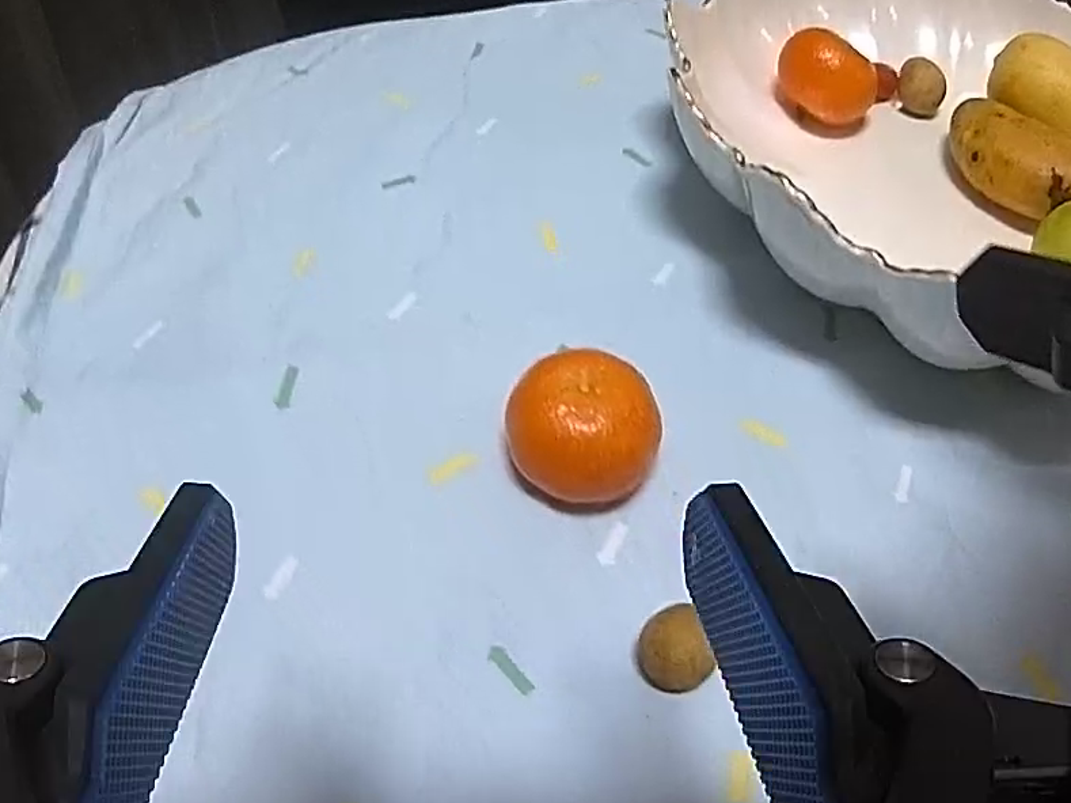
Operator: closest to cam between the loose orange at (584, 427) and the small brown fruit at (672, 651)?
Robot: The small brown fruit is the nearer one.
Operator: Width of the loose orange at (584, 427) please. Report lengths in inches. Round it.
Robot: Around 2 in across.
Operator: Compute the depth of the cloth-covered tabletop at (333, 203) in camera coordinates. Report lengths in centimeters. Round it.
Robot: Roughly 34 cm.
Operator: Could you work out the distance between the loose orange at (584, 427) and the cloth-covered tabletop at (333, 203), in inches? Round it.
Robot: Looks like 6 in.
